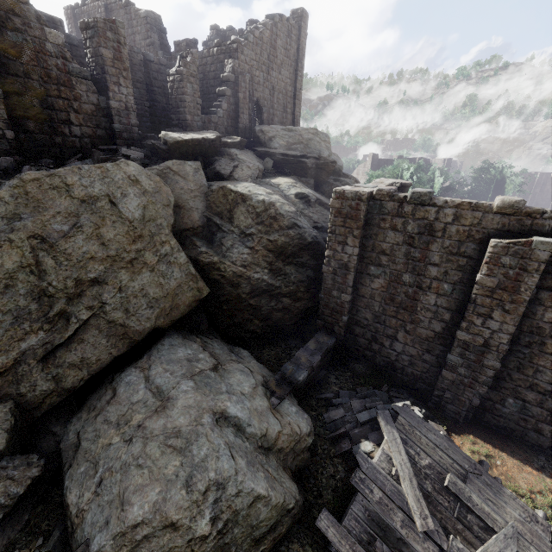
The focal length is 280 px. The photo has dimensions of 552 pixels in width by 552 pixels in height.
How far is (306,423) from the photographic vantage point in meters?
8.13

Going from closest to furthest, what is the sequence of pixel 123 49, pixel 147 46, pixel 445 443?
pixel 445 443
pixel 123 49
pixel 147 46

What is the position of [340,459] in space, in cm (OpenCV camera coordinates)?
(189, 540, 813)

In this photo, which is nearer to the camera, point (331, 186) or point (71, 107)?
point (71, 107)

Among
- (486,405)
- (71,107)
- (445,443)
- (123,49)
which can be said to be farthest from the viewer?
(123,49)

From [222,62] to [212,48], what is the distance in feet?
4.13

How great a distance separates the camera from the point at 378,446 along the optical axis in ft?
26.8

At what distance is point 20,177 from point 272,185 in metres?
9.99

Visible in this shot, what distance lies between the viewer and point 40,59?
10727mm

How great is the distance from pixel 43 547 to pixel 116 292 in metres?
6.08

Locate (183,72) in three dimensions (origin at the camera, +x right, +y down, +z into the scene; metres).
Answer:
(-5.30, -11.65, 15.77)

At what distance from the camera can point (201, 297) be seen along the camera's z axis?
36.2 feet

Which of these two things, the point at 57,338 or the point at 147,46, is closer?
the point at 57,338

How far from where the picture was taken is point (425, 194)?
28.5ft

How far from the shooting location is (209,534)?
17.6 feet

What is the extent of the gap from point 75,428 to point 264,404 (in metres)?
5.24

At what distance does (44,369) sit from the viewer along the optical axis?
7621mm

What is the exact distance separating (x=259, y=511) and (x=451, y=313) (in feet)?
26.7

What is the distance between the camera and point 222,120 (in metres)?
19.8

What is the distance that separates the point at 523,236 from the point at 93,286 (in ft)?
42.1

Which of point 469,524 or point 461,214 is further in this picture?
point 461,214

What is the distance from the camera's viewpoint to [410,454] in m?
7.29

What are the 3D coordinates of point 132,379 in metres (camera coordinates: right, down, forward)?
(-4.35, 3.15, 8.36)
